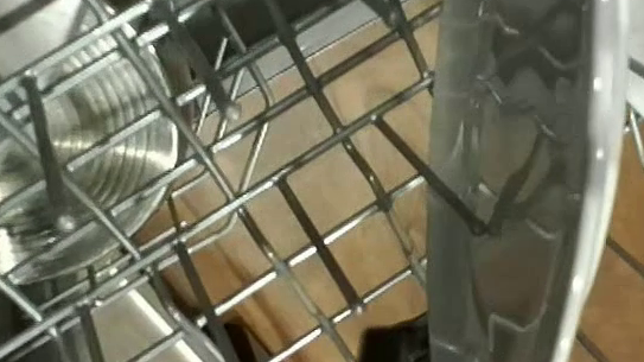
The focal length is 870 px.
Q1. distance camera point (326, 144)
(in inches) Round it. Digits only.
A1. 13

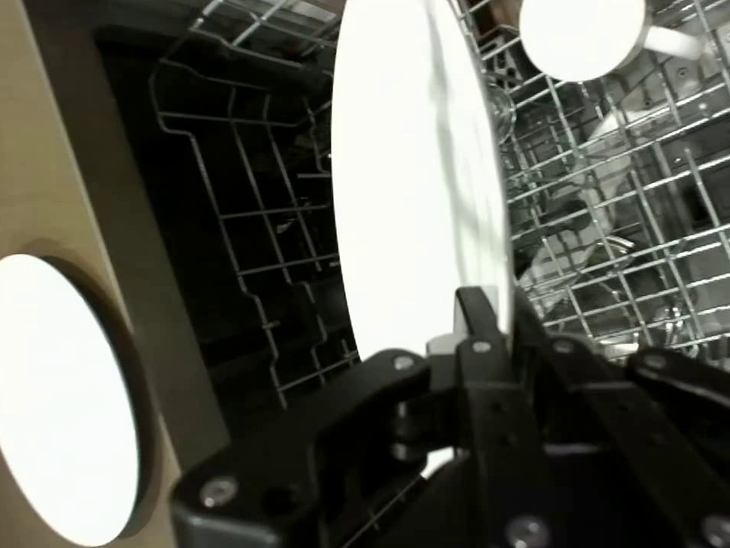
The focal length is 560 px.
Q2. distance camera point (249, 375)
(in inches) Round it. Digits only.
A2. 20

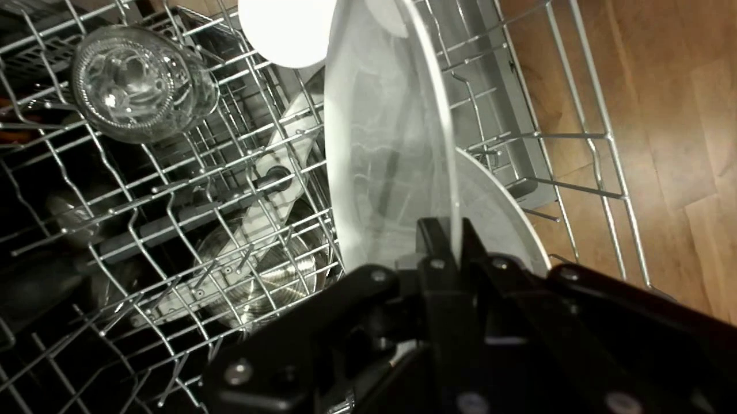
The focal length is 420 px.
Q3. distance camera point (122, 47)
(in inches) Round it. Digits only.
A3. 10

